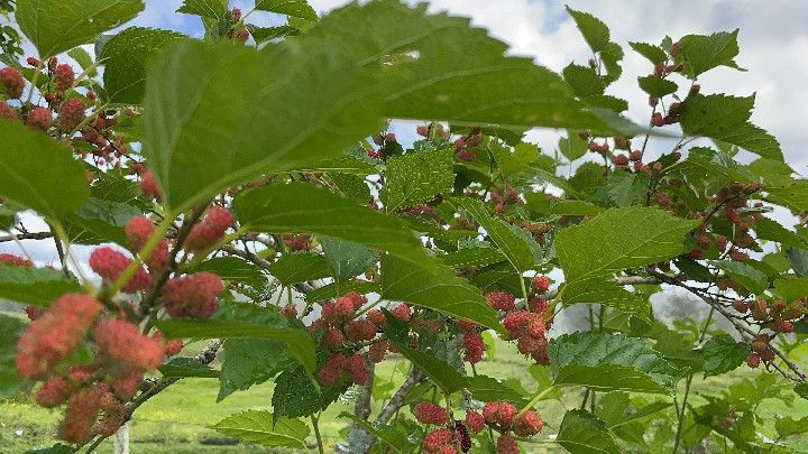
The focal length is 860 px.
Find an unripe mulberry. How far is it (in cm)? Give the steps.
Position in the image: (55, 334)
Edges: (18, 372), (92, 297)
Size in the image = √((92 - 18)² + (372 - 297)²) = 105 px
Actual size ≈ 2.8 cm
Depth = focal length · actual size / size in the image = 860 · 2.8 / 105 = 22.9 cm
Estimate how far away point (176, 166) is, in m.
0.230
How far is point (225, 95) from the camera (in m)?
0.214
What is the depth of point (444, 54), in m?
0.228
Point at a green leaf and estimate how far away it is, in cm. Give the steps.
Position in the image: (246, 111)
Edges: (143, 133), (376, 86)
Size in the image = √((376 - 143)² + (133 - 86)²) = 238 px
Actual size ≈ 5.9 cm
Depth = focal length · actual size / size in the image = 860 · 5.9 / 238 = 21.3 cm
